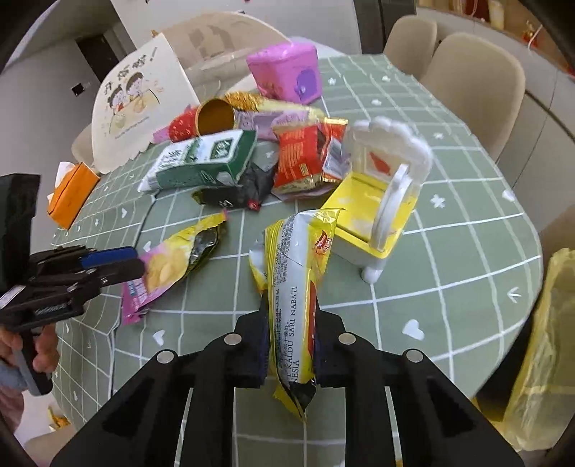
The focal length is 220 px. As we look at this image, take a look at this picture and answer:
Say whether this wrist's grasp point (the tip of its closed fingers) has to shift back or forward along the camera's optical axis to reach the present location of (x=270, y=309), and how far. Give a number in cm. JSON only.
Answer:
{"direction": "back", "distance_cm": 3.2}

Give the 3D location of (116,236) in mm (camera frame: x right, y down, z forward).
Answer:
(-241, -7, 245)

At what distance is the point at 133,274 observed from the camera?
147 mm

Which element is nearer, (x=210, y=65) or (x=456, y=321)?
(x=456, y=321)

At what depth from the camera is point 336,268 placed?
154 mm

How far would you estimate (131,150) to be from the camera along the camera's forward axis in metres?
0.360

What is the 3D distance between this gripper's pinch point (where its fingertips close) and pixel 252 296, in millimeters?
41

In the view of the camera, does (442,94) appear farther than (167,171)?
Yes

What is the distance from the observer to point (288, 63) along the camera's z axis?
8.09 inches

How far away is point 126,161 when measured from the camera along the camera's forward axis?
364mm

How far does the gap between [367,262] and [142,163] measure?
407mm

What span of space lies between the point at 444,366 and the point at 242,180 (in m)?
0.221

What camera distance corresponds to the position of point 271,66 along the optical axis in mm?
210

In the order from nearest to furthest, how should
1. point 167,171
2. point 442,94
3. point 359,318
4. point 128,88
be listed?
point 359,318 < point 167,171 < point 128,88 < point 442,94

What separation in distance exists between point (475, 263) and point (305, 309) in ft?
0.465

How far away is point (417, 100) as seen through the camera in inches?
9.40

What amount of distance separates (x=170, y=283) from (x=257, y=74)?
0.279m

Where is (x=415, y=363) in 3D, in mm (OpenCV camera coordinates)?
(45, 43, 60)

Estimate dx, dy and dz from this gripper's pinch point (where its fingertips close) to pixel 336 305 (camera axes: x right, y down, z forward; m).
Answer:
(0.031, 0.006, 0.013)

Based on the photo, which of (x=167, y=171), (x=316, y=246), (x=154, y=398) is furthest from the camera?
(x=167, y=171)

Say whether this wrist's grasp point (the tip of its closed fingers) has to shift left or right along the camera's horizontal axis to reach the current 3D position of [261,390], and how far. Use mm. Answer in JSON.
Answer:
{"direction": "left", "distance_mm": 19}

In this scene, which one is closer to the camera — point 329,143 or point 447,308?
point 447,308

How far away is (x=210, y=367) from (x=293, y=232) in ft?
0.226

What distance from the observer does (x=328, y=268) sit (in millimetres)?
156

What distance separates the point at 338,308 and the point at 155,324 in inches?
6.25

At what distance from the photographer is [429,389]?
50 mm

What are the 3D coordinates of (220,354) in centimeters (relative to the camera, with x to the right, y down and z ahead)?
(-2.4, 3.9, 6.8)
